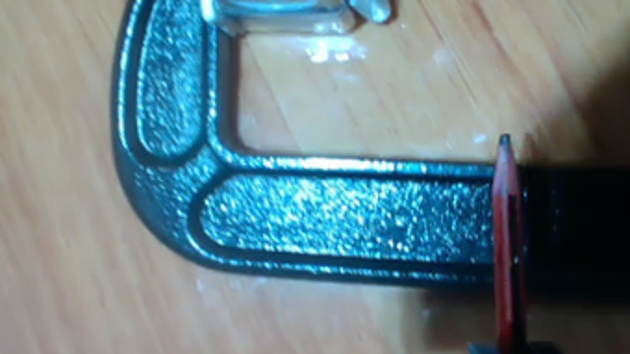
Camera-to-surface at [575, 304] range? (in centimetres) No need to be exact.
30 centimetres or so.
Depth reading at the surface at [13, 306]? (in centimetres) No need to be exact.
It's roughly 33 centimetres from the lens.
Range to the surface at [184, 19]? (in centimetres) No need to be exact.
31 centimetres.
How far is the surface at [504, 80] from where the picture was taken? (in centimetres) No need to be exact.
About 31 centimetres.
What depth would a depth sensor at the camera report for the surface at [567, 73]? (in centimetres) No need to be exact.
Around 30 centimetres.
